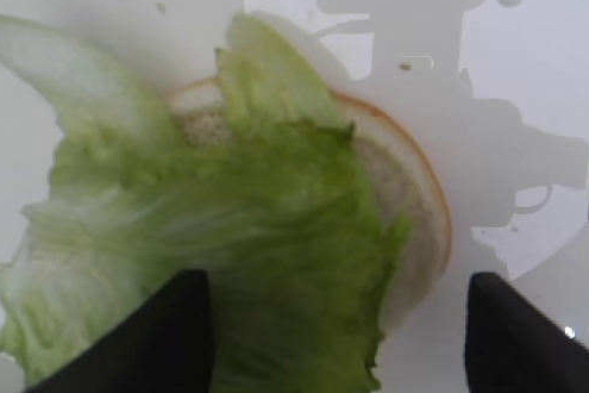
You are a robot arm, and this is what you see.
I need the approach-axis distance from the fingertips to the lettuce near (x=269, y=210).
0.01 meters
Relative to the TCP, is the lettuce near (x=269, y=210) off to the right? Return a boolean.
false
